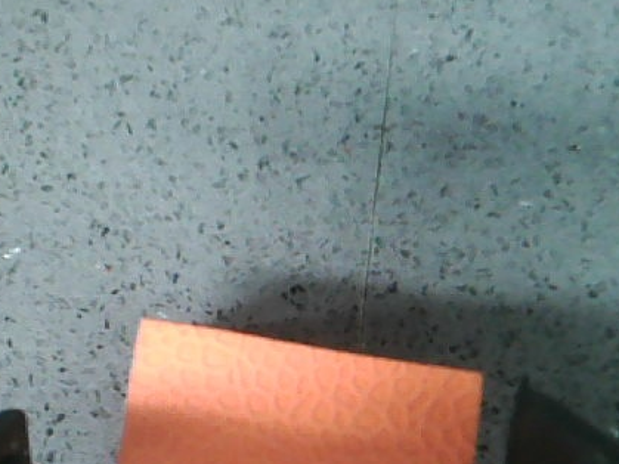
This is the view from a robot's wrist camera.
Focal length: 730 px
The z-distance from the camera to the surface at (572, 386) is 7.3 inches.
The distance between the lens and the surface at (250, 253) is 7.5 inches.
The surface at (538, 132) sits 7.9 inches from the camera.
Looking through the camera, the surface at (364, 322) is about 7.4 inches away.
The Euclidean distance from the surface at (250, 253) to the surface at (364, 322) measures 1.4 inches.
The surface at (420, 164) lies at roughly 7.8 inches from the camera.
